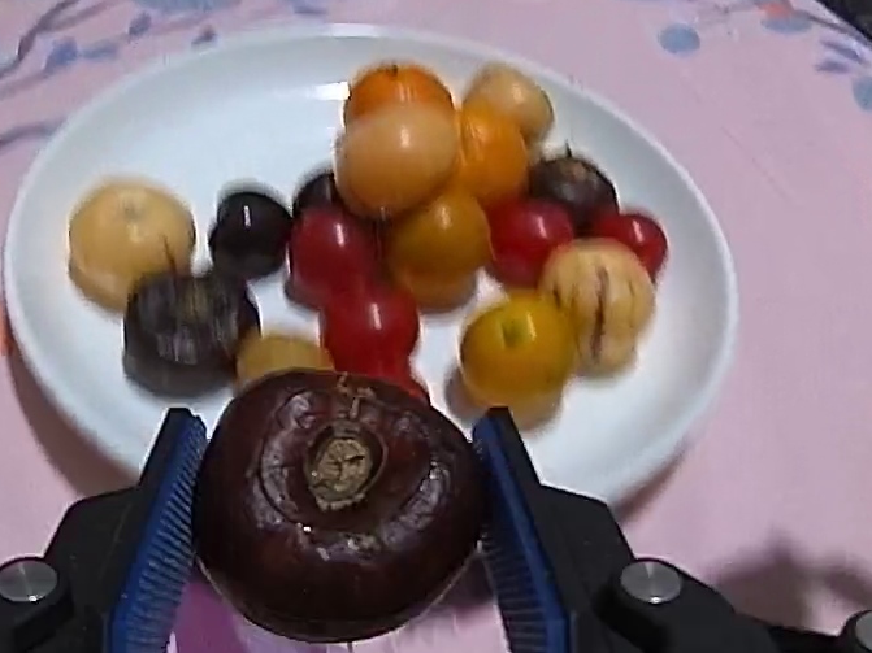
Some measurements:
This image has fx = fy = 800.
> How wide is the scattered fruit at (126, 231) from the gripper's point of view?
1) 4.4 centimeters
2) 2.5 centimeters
1
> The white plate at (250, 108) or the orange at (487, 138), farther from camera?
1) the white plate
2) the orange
1
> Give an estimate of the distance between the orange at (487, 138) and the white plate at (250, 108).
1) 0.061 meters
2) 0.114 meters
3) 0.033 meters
2
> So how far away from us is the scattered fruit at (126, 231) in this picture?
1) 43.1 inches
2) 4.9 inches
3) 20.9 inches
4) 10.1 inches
4
